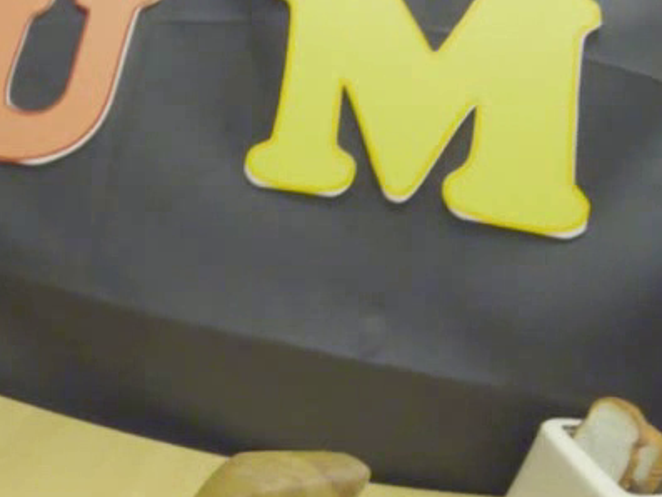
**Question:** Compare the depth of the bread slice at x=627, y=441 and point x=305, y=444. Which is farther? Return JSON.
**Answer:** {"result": "point x=305, y=444"}

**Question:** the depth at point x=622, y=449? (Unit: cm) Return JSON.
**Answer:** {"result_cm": 40.3}

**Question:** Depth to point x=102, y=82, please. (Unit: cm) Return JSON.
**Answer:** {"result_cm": 61.5}

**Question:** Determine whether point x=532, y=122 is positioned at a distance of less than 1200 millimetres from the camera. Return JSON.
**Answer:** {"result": true}

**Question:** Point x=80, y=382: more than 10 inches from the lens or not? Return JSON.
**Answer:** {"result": true}

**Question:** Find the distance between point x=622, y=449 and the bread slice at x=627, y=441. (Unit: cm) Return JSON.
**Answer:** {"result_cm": 0.9}

